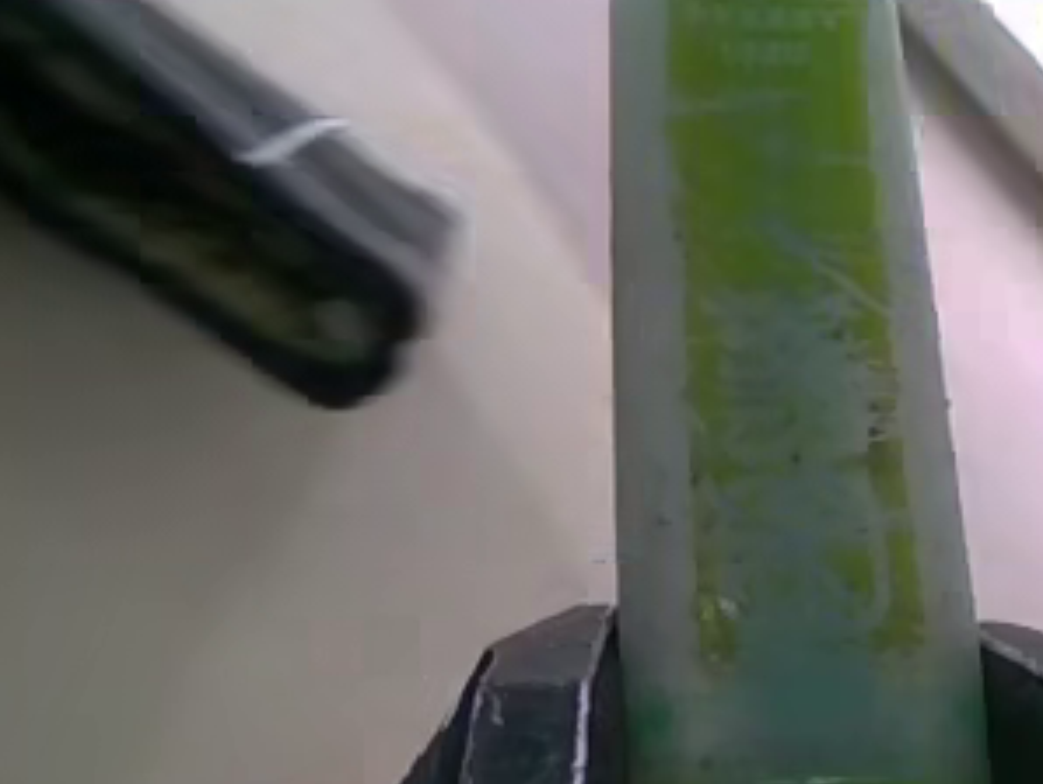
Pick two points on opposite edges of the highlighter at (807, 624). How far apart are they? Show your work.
Physical size: about 2.3 cm
Opposite edges: (620, 626), (974, 624)
Apparent size = sqrt((974 - 620)^2 + (626 - 624)^2) = 354 px
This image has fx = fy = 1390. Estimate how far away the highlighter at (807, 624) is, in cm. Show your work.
Depth = focal length * physical size / apparent size = 1390 * 2.3 / 354 = 9.0 cm
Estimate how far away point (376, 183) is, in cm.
21.7
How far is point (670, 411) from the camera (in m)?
0.097
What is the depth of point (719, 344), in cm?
9.9
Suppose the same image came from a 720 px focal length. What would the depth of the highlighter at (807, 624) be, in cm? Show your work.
Depth = focal length * physical size / apparent size = 720 * 2.3 / 354 = 4.7 cm
